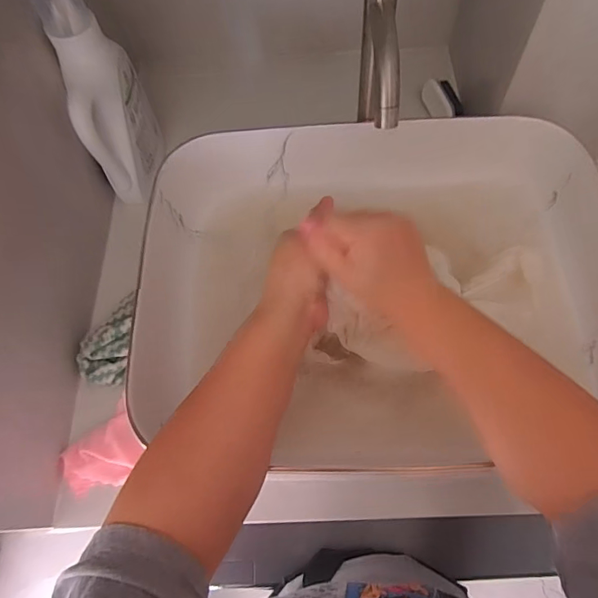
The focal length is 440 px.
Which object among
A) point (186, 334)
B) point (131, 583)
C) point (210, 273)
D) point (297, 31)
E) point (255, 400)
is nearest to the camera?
point (131, 583)

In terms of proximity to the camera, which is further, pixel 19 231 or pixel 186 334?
pixel 19 231

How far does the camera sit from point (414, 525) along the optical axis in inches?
27.59

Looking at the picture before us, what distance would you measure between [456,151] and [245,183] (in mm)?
267

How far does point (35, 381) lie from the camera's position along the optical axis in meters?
0.644

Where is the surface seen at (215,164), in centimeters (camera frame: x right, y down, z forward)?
(-10.2, -16.6, 55.7)

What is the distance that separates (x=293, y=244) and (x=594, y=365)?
36.2 cm

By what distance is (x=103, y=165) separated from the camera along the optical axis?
22.77 inches

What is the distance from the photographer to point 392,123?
417mm

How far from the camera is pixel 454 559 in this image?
2.164ft

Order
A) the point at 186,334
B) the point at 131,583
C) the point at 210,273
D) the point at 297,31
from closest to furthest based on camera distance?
the point at 131,583, the point at 186,334, the point at 210,273, the point at 297,31

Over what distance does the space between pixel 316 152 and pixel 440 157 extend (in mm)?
154

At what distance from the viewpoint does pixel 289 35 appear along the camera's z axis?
782 millimetres

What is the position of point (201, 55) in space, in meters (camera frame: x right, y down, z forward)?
(-0.169, -0.427, 0.797)

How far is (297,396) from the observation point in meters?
0.468

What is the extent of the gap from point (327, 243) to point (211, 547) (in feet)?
0.784

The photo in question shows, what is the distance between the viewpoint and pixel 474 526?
26.00 inches

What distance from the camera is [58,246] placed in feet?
2.154

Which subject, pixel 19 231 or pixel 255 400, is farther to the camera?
pixel 19 231

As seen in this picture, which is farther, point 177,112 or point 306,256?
point 177,112

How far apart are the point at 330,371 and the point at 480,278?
21.8 cm

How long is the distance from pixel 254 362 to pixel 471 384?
17.4 cm

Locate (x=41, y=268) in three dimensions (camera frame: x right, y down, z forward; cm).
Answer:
(-36.2, -4.2, 64.2)
